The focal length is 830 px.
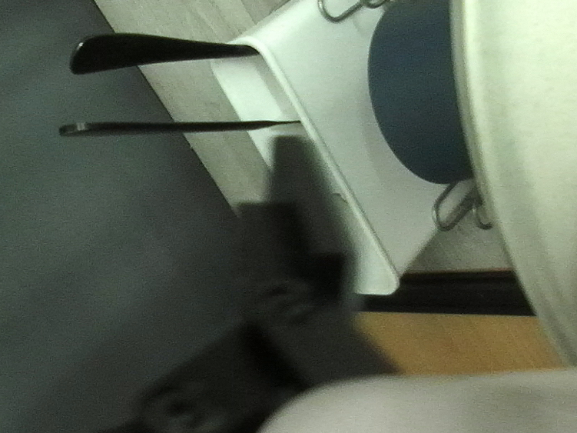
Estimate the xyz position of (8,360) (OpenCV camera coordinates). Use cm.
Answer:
(-21.7, 11.3, 62.2)

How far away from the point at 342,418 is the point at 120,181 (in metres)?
0.644

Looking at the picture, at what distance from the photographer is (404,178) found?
0.459 meters

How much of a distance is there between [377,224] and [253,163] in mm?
235

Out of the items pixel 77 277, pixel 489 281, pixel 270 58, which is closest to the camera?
pixel 270 58

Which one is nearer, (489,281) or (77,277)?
(489,281)

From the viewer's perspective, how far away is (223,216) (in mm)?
753

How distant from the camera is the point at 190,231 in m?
0.731

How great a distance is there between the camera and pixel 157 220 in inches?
28.20

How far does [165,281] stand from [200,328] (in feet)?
0.169

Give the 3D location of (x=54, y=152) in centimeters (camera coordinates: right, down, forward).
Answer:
(-19.5, -5.4, 67.5)

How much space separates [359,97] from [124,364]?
34.5 centimetres

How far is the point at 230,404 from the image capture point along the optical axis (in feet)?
0.342

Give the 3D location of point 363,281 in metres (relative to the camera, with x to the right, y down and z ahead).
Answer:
(0.039, 0.035, 0.469)

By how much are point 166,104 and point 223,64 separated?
0.947ft

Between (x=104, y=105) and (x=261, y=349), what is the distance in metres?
0.633

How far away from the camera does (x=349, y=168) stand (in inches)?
17.14

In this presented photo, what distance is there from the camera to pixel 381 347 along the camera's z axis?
0.711 m

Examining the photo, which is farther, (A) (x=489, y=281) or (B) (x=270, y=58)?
(A) (x=489, y=281)

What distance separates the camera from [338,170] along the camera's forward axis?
428 millimetres

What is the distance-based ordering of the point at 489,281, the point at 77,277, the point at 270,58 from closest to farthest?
the point at 270,58 < the point at 489,281 < the point at 77,277

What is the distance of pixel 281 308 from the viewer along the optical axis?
0.113m
